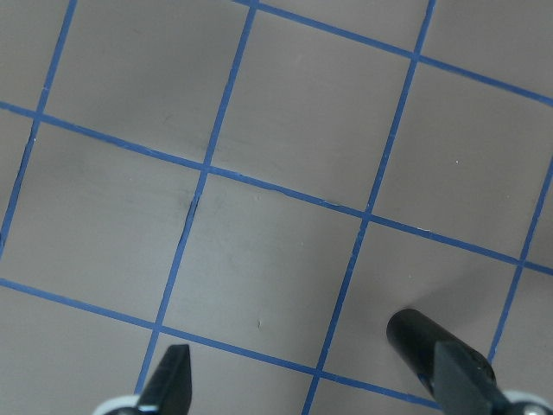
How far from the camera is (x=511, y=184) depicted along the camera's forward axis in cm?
58.1

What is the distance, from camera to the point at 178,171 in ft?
1.848

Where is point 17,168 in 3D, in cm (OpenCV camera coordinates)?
(-36.6, -5.4, 55.5)

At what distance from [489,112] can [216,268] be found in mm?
452

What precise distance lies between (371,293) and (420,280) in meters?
0.074

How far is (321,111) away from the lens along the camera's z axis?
0.568 metres

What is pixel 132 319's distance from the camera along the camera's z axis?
56.7 centimetres

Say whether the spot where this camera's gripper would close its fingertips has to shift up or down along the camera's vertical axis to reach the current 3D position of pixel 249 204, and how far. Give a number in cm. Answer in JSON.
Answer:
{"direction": "up", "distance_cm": 6.2}

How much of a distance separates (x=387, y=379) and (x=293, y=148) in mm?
364

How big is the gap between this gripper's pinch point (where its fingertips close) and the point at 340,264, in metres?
0.423

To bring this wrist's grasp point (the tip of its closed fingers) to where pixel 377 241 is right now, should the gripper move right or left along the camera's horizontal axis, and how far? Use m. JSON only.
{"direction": "right", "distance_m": 0.128}

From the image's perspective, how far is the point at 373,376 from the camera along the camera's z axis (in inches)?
22.93

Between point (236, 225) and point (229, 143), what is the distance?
0.383ft

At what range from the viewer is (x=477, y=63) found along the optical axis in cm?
57.3

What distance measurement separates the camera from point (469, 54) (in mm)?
572

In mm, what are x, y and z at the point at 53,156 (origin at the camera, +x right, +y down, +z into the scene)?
(-317, -70, 557)

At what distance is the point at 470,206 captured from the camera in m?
0.580

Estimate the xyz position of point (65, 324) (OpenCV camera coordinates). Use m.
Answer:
(-0.304, 0.167, 0.564)

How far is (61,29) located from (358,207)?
1.586 ft

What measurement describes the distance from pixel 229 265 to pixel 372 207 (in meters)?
0.222

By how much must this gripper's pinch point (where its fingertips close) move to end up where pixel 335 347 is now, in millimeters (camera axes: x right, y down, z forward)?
(68, 146, 419)

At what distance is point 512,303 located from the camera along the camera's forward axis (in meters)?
0.587
